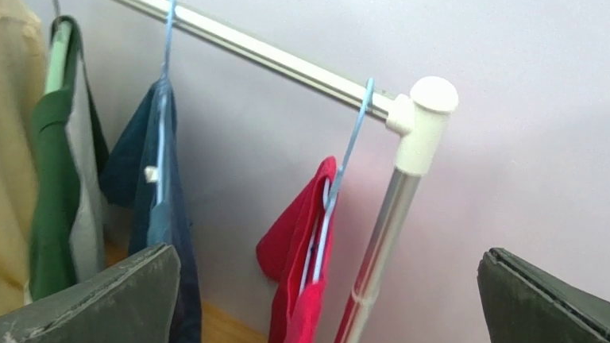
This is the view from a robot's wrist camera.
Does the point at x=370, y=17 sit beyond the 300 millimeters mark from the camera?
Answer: Yes
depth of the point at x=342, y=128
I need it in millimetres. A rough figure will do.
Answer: 620 millimeters
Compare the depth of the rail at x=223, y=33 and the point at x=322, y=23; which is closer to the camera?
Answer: The rail at x=223, y=33
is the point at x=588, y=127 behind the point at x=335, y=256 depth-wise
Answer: No
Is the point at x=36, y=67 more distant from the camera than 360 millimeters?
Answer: Yes
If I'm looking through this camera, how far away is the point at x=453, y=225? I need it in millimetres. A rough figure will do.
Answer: 595 millimeters
